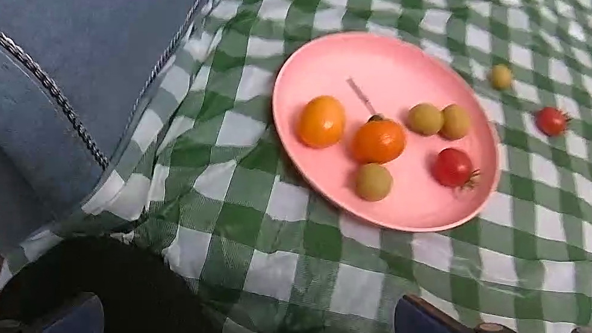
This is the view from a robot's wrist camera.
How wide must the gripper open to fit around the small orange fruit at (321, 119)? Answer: From the image, the width of the small orange fruit at (321, 119) is estimated at 0.035 metres.
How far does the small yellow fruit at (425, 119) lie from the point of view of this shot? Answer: The distance from the camera to the small yellow fruit at (425, 119) is 0.359 metres.
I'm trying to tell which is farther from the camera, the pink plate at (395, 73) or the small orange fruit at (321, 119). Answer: Of the pink plate at (395, 73) and the small orange fruit at (321, 119), the camera is farther from the pink plate.
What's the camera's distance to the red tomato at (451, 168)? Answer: The red tomato at (451, 168) sits 0.335 metres from the camera.
